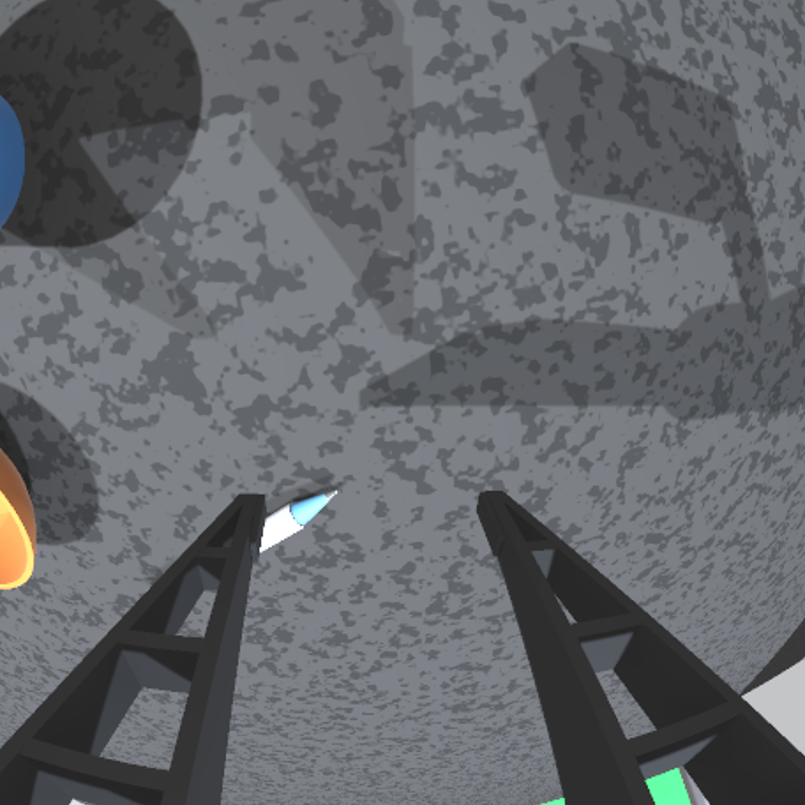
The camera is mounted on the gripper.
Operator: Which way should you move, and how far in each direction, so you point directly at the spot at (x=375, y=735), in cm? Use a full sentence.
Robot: To center the spot at (x=375, y=735) on the tool axis, the gripper moves 2.2 centimetres right and 29.7 centimetres down.
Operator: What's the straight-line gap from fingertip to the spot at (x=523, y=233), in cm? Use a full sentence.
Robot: The gap between the jaw tips and the spot at (x=523, y=233) is about 9.2 centimetres.
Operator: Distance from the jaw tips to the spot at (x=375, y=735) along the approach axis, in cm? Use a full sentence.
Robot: The forward offset of the spot at (x=375, y=735) from the gripper's fingertips along the tool axis is 7.3 centimetres.
